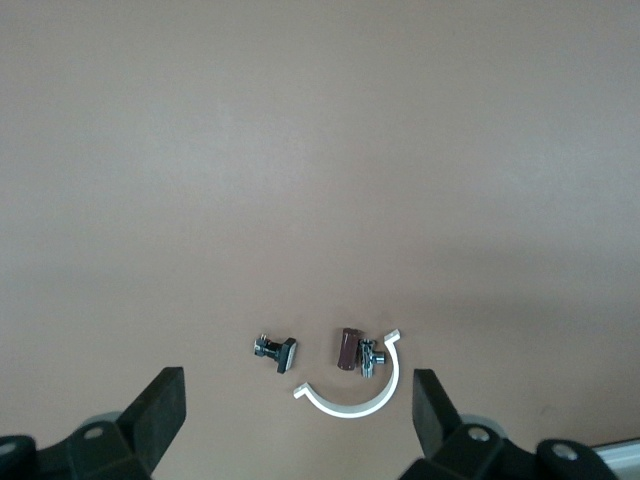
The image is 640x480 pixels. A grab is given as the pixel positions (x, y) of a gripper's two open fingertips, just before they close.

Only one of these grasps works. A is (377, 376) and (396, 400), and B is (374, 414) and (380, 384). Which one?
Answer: A

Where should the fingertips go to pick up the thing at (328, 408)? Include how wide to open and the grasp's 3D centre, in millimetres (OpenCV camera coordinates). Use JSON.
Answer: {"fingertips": [[367, 387], [387, 412]], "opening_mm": 54, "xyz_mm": [89, 255, 633]}

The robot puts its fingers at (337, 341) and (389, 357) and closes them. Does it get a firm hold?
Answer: No

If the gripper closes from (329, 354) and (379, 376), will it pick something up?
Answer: Yes

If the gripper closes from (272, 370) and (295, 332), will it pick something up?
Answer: Yes

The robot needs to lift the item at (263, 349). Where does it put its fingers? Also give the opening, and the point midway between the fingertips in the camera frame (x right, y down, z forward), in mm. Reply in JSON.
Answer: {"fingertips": [[278, 331], [278, 377]], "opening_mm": 79, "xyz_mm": [-73, 180, 634]}

